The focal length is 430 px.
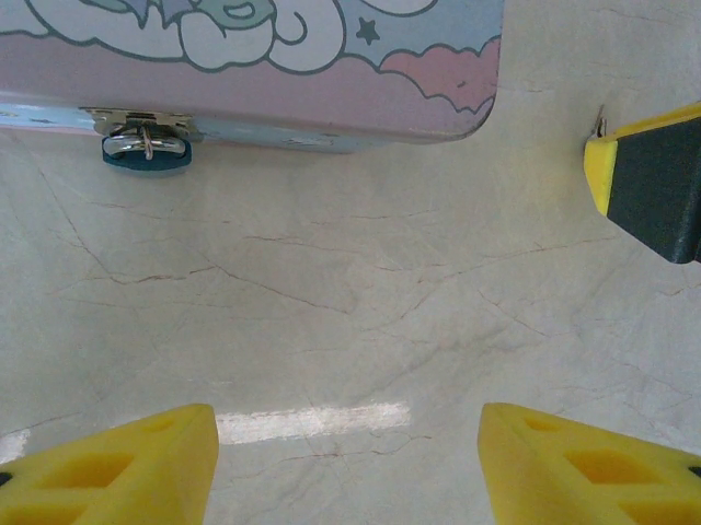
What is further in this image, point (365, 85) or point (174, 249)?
point (174, 249)

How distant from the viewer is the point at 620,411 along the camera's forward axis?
27.5 cm

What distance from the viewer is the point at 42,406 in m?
0.150

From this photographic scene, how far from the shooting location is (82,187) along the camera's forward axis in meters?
0.145

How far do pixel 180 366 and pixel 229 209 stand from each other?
6.4cm

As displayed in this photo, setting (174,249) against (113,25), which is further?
(174,249)

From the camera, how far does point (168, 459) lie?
7.1 cm

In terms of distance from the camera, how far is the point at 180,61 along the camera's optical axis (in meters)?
0.084

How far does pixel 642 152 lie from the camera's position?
170mm

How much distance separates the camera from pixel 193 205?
6.26 inches

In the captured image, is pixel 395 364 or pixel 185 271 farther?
pixel 395 364

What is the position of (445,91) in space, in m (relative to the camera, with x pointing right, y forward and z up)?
(0.025, 0.107, 0.043)

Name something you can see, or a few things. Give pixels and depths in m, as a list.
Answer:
- tiny dark blue padlock [146, 151]: 0.119 m
- pale blue cartoon-printed tin [330, 77]: 0.096 m

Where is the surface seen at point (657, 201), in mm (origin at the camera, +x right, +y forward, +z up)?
(126, 171, 25)

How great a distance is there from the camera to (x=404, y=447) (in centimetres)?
21.3

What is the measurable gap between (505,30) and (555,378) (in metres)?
0.188

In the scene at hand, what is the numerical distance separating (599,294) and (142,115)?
0.837ft

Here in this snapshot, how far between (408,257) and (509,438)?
0.124m
